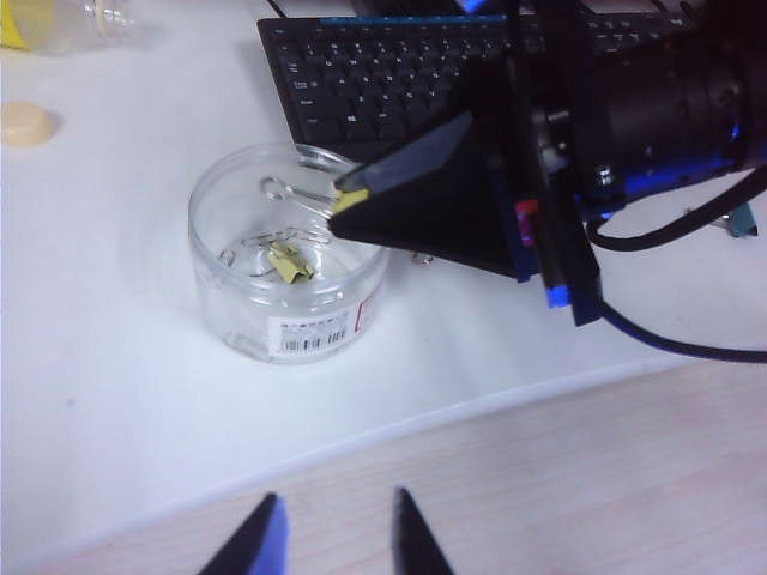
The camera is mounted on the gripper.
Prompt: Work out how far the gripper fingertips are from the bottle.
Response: 17.7 in

